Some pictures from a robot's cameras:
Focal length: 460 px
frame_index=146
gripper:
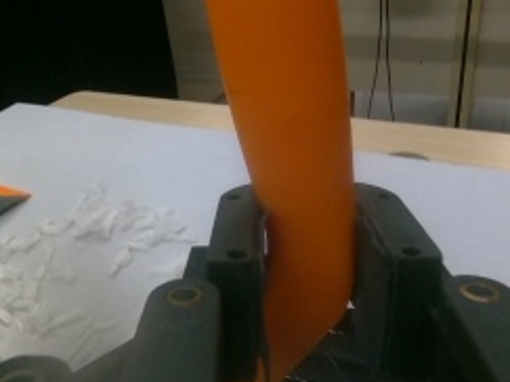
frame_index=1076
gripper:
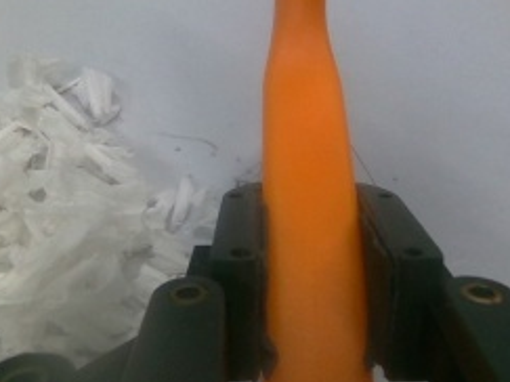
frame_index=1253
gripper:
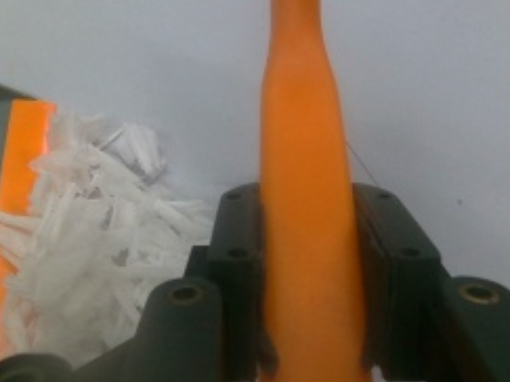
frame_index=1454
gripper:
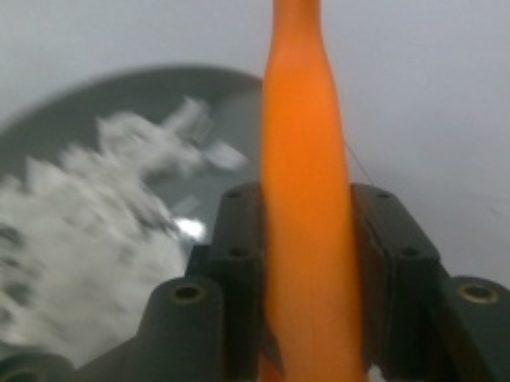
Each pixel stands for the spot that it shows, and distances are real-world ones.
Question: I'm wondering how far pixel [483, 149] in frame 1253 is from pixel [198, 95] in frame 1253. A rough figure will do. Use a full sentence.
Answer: Taking depth into account, pixel [198, 95] in frame 1253 and pixel [483, 149] in frame 1253 are 13 cm apart.

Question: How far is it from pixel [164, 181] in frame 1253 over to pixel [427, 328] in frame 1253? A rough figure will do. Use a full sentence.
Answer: The 3D distance between pixel [164, 181] in frame 1253 and pixel [427, 328] in frame 1253 comes to 13 cm.

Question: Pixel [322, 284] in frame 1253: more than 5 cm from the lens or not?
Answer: yes

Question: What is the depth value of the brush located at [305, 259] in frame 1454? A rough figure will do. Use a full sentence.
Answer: The distance between the camera and the brush located at [305, 259] in frame 1454 comes out to 9 cm.

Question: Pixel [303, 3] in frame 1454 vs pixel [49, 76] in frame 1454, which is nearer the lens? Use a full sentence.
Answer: Of pixel [49, 76] in frame 1454 and pixel [303, 3] in frame 1454, the one nearer the lens is pixel [303, 3] in frame 1454.

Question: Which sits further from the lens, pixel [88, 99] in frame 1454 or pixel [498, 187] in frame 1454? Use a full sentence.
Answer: As for pixel [498, 187] in frame 1454 and pixel [88, 99] in frame 1454, the farther away is pixel [88, 99] in frame 1454.

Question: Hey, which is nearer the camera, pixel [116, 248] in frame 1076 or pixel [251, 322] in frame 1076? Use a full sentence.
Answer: When pixel [116, 248] in frame 1076 and pixel [251, 322] in frame 1076 are compared by distance to the camera, the closer is pixel [251, 322] in frame 1076.

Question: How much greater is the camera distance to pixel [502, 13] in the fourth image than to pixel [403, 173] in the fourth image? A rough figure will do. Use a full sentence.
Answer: With pixel [403, 173] in the fourth image set to zero depth, pixel [502, 13] in the fourth image sits at 5 cm.

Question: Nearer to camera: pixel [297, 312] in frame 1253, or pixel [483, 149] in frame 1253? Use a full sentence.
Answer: Between pixel [297, 312] in frame 1253 and pixel [483, 149] in frame 1253, the one closer to the camera is pixel [297, 312] in frame 1253.

